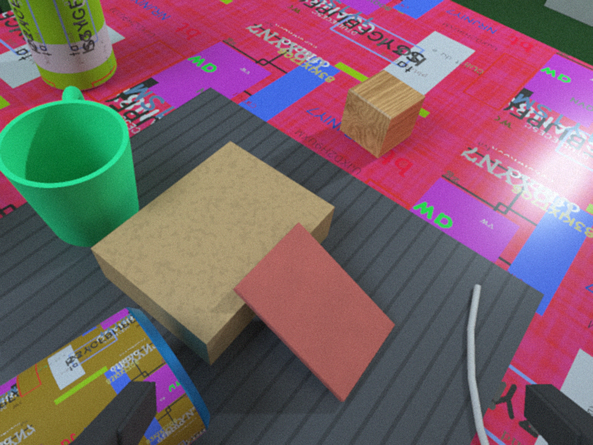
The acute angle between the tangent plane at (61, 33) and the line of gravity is 0°.
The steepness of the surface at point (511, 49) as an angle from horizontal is 0°.
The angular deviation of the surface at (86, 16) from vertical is 0°.
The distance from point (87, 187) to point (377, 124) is 22 centimeters.
